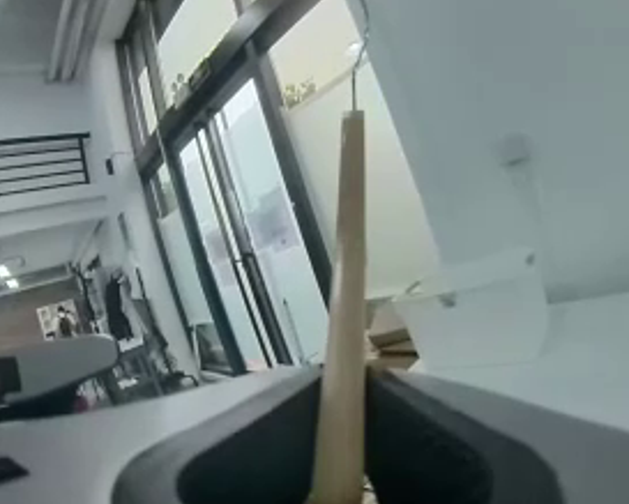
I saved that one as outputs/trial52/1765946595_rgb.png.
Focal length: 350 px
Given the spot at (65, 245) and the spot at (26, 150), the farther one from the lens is the spot at (65, 245).
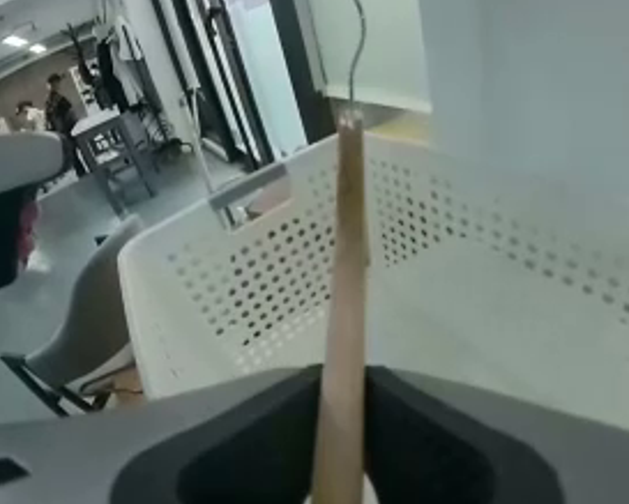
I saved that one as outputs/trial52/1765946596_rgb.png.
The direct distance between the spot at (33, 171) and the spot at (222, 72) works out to 2.28 m.
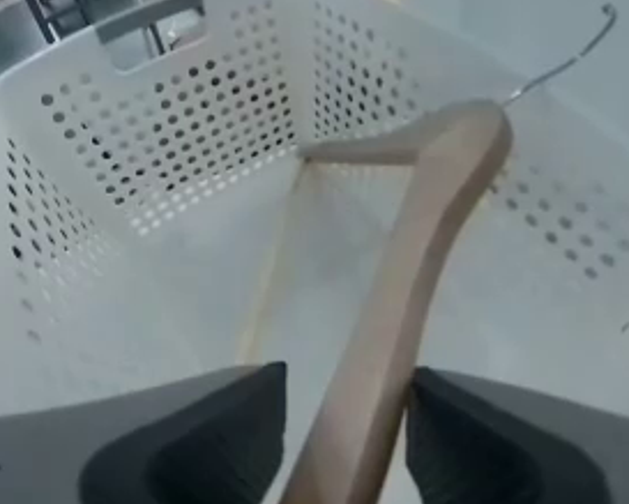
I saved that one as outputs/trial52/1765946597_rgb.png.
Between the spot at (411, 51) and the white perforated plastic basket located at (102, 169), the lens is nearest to the spot at (411, 51).
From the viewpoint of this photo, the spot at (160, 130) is 0.28 m away.
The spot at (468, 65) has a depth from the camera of 0.18 m.
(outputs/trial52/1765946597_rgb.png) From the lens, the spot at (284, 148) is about 0.38 m away.
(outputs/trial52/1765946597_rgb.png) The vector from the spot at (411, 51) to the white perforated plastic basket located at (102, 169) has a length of 0.26 m.
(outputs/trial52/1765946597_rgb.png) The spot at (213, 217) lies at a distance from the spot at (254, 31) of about 0.18 m.
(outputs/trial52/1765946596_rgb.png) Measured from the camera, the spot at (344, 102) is 1.35 m away.
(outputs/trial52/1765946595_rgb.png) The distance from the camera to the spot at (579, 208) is 0.89 m.
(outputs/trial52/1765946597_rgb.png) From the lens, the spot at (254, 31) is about 0.26 m away.
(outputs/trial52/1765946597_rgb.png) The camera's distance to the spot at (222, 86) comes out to 0.28 m.
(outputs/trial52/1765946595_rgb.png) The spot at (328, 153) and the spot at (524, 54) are 1.31 m apart.
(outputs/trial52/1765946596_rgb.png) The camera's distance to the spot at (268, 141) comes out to 2.25 m.
